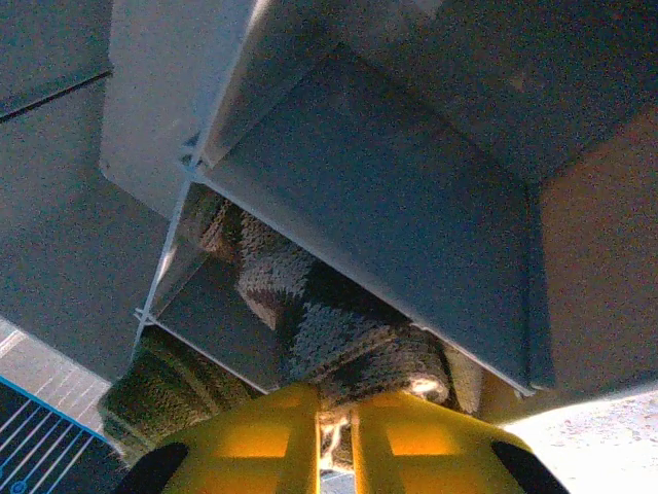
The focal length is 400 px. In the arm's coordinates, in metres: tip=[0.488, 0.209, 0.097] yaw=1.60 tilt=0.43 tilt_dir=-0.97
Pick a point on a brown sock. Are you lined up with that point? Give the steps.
Brown sock: at (339, 329)
Where the gripper would land: (336, 400)
Error right in the picture ≈ 0.001 m
Error up in the picture ≈ 0.023 m
Picture right, in the arm's axes = (cos(yaw), sin(yaw)) = (cos(1.60), sin(1.60)) = (-0.029, 1.000)
Picture up, in the arm's axes = (-sin(yaw), cos(yaw)) = (-1.000, -0.029)
Move = error right × picture right + error up × picture up = 0.001 × (-0.029, 1.000) + 0.023 × (-1.000, -0.029) = (-0.023, 0.000) m
Target = tip + move = (0.488, 0.209) + (-0.023, 0.000) = (0.465, 0.209) m
Distance to move = √((-0.023)² + 0.000²) = 0.023 m
Lined up (within 0.02 m)? 0.023 ≥ 0.02, so no
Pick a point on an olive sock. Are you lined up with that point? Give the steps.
Olive sock: at (170, 386)
Where the gripper would land: (336, 400)
Error right in the picture ≈ -0.045 m
Error up in the picture ≈ -0.010 m (measured parallel to the ground, though from here the point appears above the landing spot)
Picture right, in the arm's axes = (cos(yaw), sin(yaw)) = (cos(1.60), sin(1.60)) = (-0.029, 1.000)
Picture up, in the arm's axes = (-sin(yaw), cos(yaw)) = (-1.000, -0.029)
Move = error right × picture right + error up × picture up = -0.045 × (-0.029, 1.000) + (-0.010) × (-1.000, -0.029) = (0.011, -0.045) m
Target = tip + move = (0.488, 0.209) + (0.011, -0.045) = (0.499, 0.164) m
Distance to move = √(0.011² + (-0.045)²) = 0.046 m
Lined up (within 0.02 m)? 0.046 ≥ 0.02, so no
